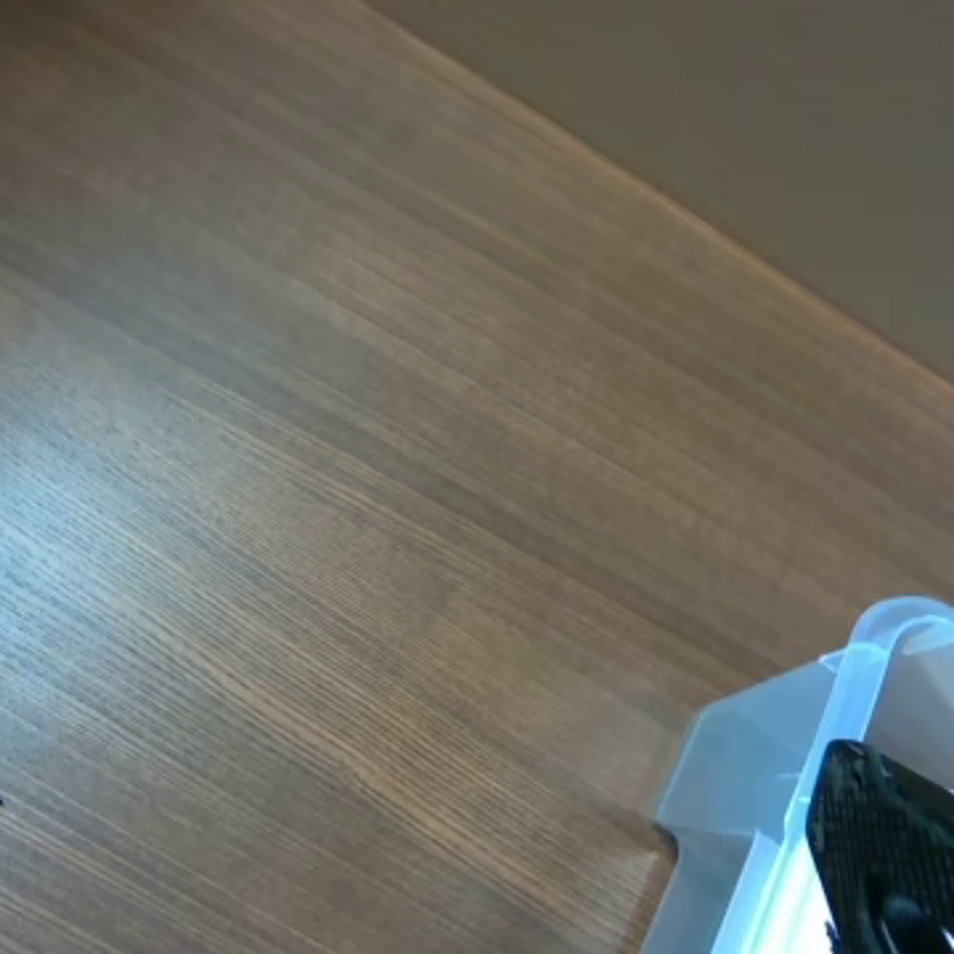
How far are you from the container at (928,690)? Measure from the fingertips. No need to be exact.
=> Roughly 0.28 metres
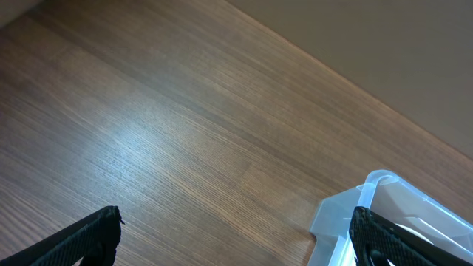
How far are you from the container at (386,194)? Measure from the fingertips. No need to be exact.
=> Roughly 0.29 metres
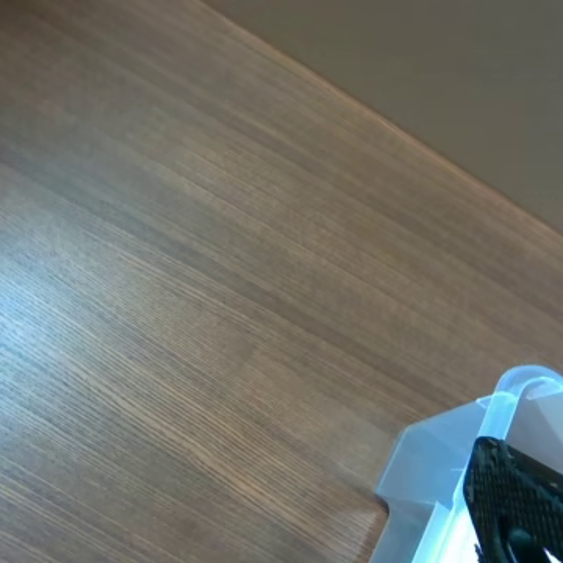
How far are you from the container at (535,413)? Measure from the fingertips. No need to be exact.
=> Roughly 0.29 metres
